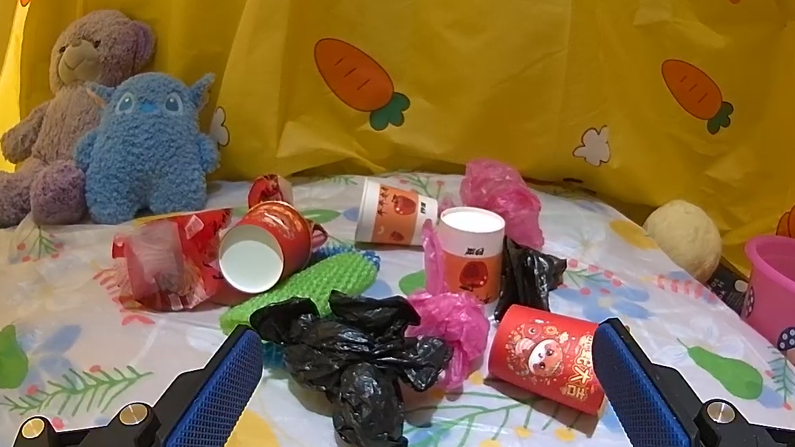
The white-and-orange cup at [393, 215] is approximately 0.068 m in width.
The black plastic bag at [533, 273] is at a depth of 0.338 m.
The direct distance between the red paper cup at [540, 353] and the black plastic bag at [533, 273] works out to 0.108 m.
